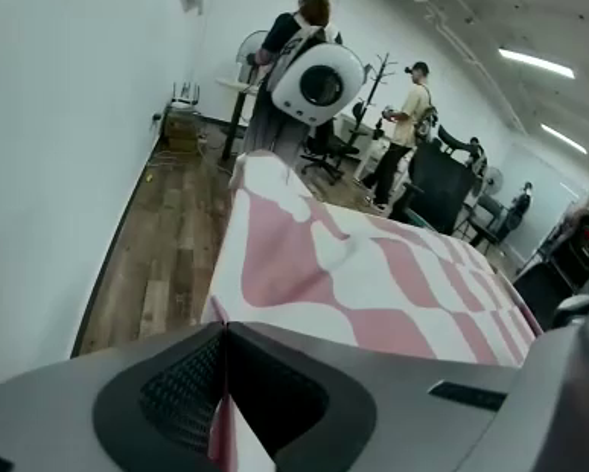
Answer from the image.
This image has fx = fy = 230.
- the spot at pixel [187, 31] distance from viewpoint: 1767 millimetres
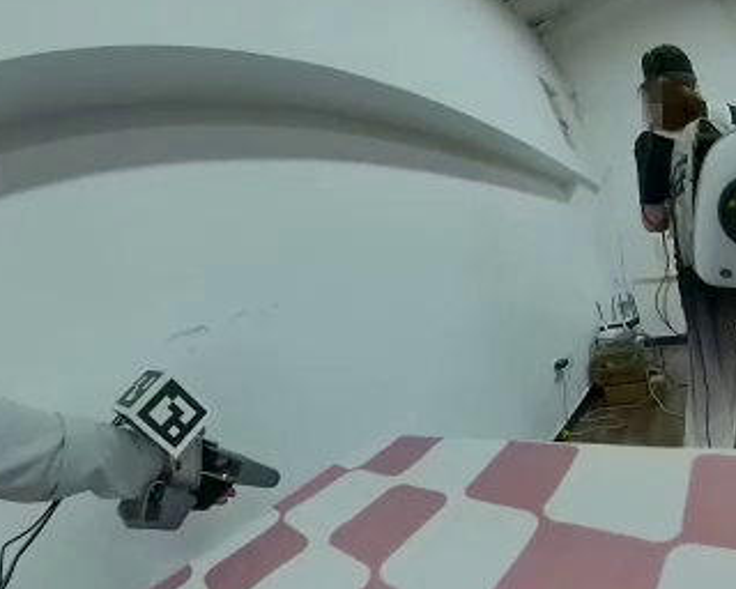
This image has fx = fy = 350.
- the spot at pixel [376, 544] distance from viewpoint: 185 millimetres
